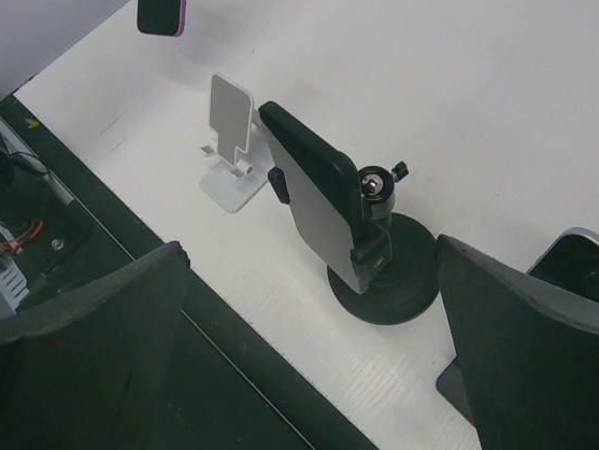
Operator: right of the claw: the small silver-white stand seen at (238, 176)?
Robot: No.
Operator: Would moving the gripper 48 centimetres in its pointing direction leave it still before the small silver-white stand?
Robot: No.
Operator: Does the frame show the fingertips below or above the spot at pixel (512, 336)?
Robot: Above.
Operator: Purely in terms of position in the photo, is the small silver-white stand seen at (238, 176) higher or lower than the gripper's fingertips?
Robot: Higher.
